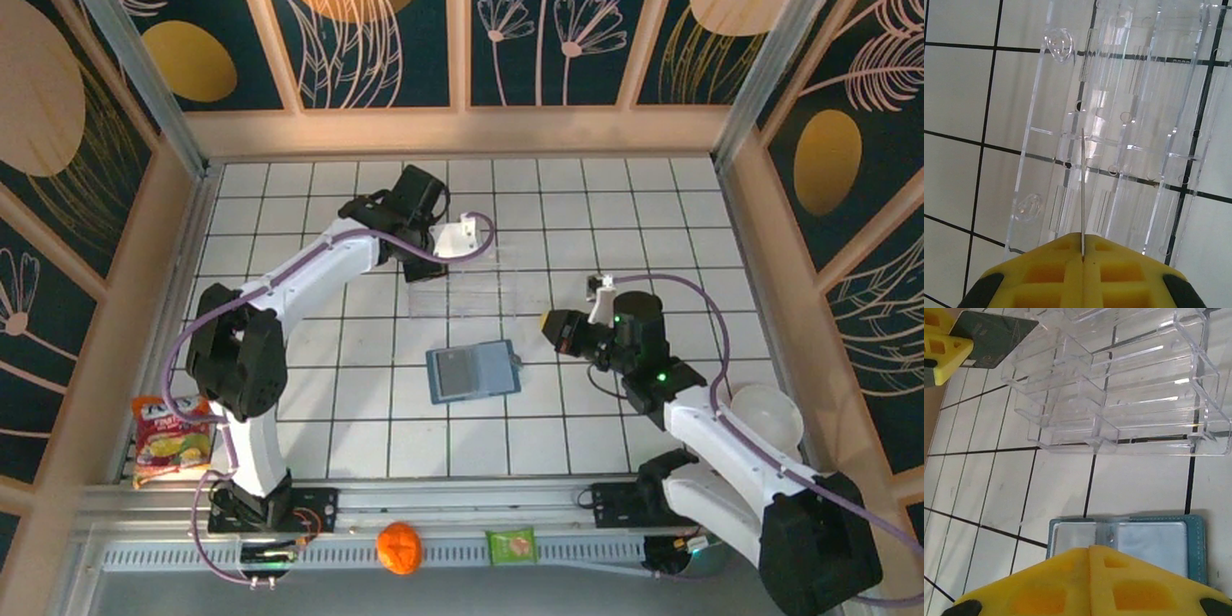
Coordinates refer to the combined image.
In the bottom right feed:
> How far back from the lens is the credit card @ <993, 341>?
about 24.8 centimetres
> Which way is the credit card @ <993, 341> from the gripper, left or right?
left
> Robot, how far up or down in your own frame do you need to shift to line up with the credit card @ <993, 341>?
2.7 centimetres up
